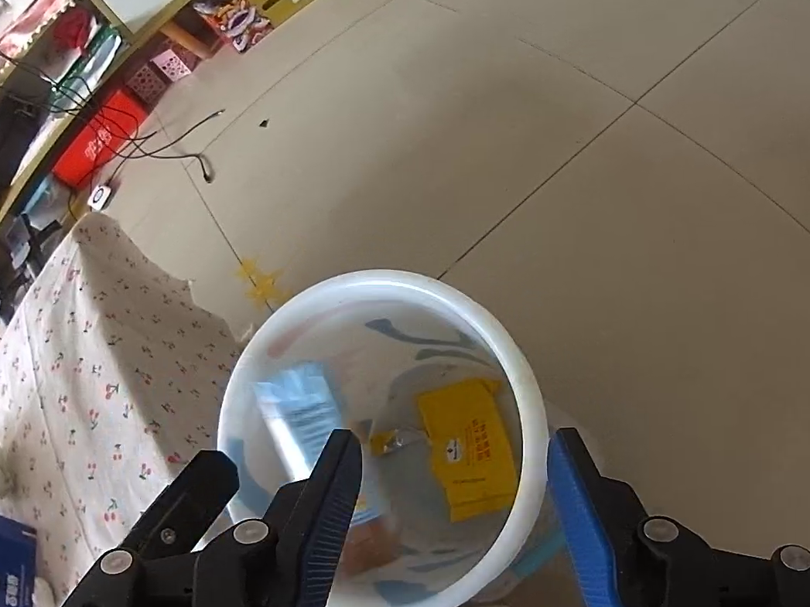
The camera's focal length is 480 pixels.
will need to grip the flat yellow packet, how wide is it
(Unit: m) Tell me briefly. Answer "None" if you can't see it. Maybe 0.065 m.
